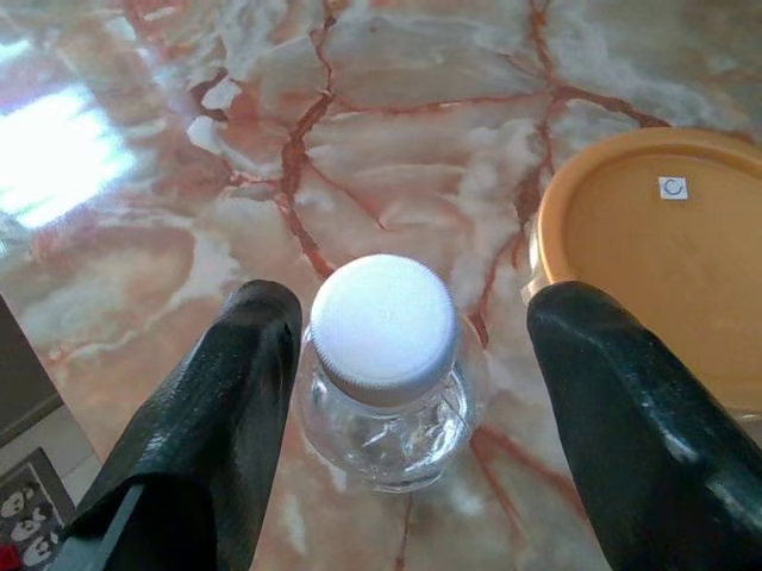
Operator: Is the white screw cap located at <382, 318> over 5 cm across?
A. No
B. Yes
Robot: A
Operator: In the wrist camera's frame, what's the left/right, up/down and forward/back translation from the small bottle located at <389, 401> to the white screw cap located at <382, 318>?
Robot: left 0.1 cm, up 1.5 cm, forward 0.3 cm
